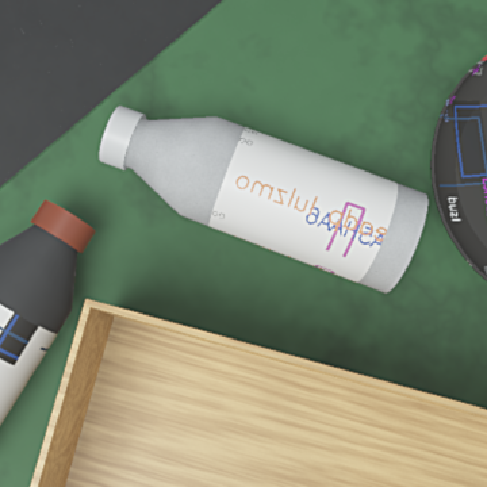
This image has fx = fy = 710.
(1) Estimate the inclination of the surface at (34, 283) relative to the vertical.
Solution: 58 degrees
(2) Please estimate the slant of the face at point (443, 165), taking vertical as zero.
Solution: 67 degrees
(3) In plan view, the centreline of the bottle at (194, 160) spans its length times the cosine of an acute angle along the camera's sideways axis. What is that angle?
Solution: 21 degrees
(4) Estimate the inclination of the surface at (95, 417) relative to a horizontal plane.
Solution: 0 degrees
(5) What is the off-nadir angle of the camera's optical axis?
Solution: 9 degrees
